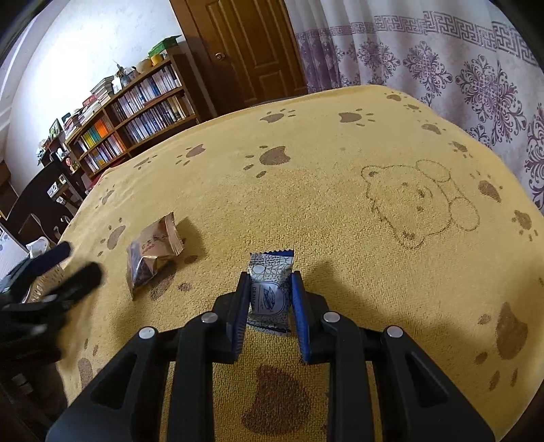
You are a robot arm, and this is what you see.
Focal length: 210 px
Would you say the blue-white snack located at (270, 289) or point (191, 360) is farther from the camera? Reply in plain English. Answer: Probably the blue-white snack located at (270, 289).
Out of the yellow worktop located at (340, 177) and point (423, 232), which one is the farther away? Reply in plain English. Answer: The yellow worktop located at (340, 177) is deeper.
Tell me the distance from the camera to point (378, 106). Reply in plain English. Answer: I'd estimate 0.276 m.
i need the depth for point (395, 329)
Reply in plain English. Answer: 0.064 m or so.
Give the depth of point (116, 159) relative to the camera. Reply in plain English. Answer: Roughly 1.599 m.
Estimate the distance from the camera to point (219, 287). Reply in plain English. Answer: I'd say 0.146 m.
How much distance separates the camera from point (340, 278)? Reply in plain English. Answer: Depth: 0.125 m.
